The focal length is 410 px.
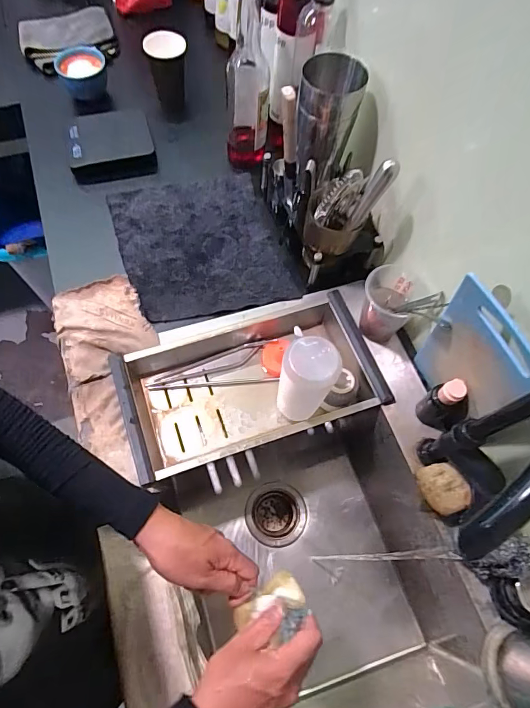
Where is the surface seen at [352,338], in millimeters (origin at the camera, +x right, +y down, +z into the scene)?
(138, -21, 654)

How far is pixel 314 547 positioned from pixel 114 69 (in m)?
1.095

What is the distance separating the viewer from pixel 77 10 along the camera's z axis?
36.94 inches

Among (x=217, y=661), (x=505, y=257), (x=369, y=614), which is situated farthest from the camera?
(x=505, y=257)

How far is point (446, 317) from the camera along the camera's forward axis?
49.6cm

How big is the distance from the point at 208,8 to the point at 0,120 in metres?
0.538

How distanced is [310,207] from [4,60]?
0.804 metres

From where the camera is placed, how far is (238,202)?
0.771 metres

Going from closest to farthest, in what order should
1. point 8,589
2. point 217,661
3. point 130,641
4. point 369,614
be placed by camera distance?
point 8,589
point 217,661
point 130,641
point 369,614

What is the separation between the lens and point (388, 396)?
0.600 meters

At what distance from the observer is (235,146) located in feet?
2.636

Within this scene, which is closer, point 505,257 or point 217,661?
point 217,661

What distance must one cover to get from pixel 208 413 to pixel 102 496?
10.38 inches

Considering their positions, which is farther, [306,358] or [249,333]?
[249,333]

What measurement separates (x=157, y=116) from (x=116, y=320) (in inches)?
19.21

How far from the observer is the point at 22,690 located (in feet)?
0.821

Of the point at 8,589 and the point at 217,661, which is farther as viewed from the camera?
the point at 217,661

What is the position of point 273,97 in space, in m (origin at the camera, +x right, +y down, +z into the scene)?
(0.013, -0.463, 0.779)

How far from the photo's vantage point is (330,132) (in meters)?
0.606

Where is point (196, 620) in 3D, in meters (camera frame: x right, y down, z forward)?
(-0.087, 0.339, 0.489)

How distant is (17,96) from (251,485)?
0.914 metres

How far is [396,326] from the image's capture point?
61.2cm

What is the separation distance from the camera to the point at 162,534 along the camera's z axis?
0.377 metres
